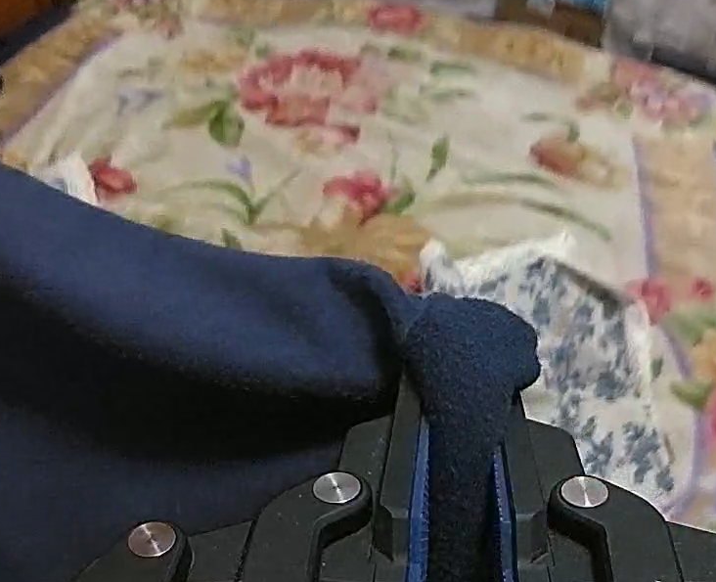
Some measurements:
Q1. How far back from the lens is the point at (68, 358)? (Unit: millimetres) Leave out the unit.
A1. 163

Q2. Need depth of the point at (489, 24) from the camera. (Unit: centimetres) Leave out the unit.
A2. 114.3

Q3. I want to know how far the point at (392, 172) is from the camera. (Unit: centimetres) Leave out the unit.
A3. 82.1

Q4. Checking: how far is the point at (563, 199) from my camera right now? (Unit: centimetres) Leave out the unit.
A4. 80.0

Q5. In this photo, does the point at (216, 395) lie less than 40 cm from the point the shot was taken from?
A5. Yes.

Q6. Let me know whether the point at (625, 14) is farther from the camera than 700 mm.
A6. Yes.

